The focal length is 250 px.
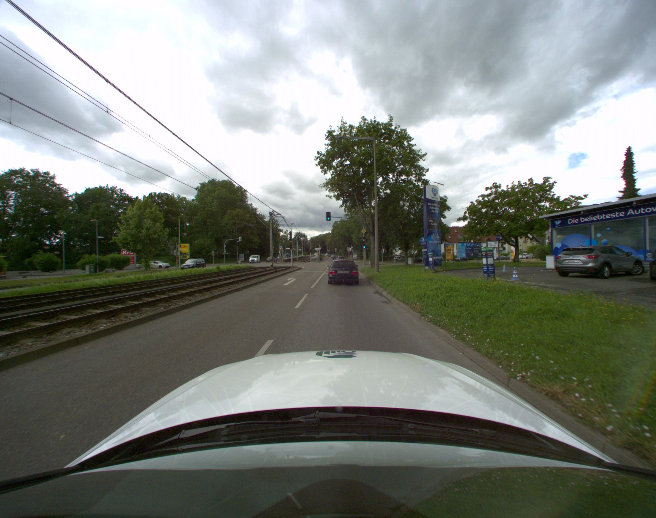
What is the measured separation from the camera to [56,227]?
51.0 m

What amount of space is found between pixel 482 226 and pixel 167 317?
109ft

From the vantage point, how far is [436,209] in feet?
72.2

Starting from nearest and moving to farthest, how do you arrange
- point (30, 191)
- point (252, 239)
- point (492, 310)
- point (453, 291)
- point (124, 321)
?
point (492, 310)
point (124, 321)
point (453, 291)
point (30, 191)
point (252, 239)

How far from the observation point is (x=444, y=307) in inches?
226

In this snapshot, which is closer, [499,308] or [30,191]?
[499,308]

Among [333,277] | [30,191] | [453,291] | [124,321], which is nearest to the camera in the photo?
[124,321]

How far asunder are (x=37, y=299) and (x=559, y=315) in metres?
15.3

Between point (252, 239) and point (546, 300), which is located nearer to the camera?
point (546, 300)

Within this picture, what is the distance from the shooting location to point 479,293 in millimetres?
6423

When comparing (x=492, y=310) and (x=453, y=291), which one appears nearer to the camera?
(x=492, y=310)

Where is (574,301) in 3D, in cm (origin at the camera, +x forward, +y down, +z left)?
(520, 93, -512)

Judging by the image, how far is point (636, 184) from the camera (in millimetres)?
32964

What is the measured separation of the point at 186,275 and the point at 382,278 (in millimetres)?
15385

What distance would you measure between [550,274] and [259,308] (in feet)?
56.0

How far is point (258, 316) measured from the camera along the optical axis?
6.46 m

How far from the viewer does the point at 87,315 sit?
6.35 meters

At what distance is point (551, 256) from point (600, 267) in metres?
6.60

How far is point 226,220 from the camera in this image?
76.6m

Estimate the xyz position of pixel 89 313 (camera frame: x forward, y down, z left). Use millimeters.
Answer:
(6663, 1494, 6599)

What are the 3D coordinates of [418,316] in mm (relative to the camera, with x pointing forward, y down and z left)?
(6139, 1453, -2150)

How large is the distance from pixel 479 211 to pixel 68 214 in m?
72.4

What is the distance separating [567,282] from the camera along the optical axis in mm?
10786
